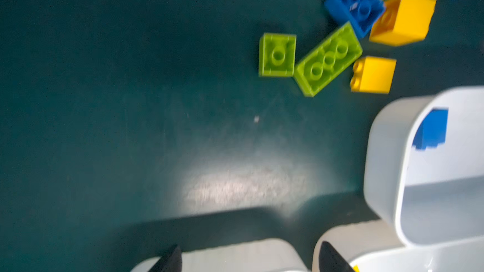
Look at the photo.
Given that the yellow brick near (402, 27) won't move, must the small green brick near (278, 45) go left or right to reach it? right
Horizontally in the photo, is the path from the small green brick near (278, 45) to the blue studded plastic brick near (354, 4) to the right or to the left? right
Is the small green brick near (278, 45) too wide to fit between the fingers when they open to 1.5cm? yep
Moving the small green brick near (278, 45) toward the blue studded plastic brick near (354, 4): up or down, as seen in the picture? up
